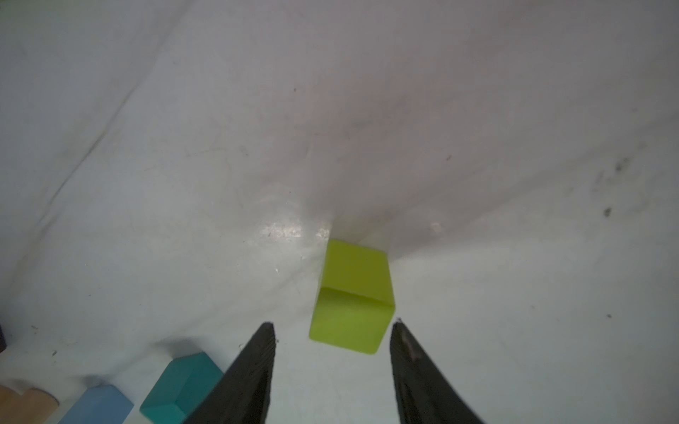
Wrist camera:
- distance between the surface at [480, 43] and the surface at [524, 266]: 9.4 centimetres.
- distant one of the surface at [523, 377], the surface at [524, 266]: The surface at [523, 377].
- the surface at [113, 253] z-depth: 13.4 centimetres.
